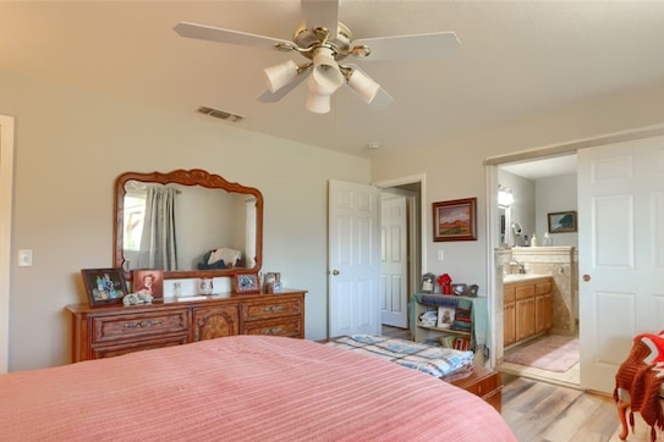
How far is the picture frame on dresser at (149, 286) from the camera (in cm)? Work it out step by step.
Edge pixels: (132, 284), (163, 284)
True size ≈ 25.0 cm
Apparent size = 163 − 132 = 31 px
Focal length ≈ 360 px
Depth = focal length × true size ÷ apparent size = 360 × 25.0 ÷ 31 = 290.3 cm
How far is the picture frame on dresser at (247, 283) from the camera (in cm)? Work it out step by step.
Edge pixels: (235, 283), (260, 283)
True size ≈ 23.7 cm
Apparent size = 260 − 235 = 25 px
Depth = focal length × true size ÷ apparent size = 360 × 23.7 ÷ 25 = 341.3 cm
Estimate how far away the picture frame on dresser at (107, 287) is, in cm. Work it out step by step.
Edge pixels: (84, 286), (126, 286)
True size ≈ 31.2 cm
Apparent size = 126 − 84 = 42 px
Depth = focal length × true size ÷ apparent size = 360 × 31.2 ÷ 42 = 267.4 cm
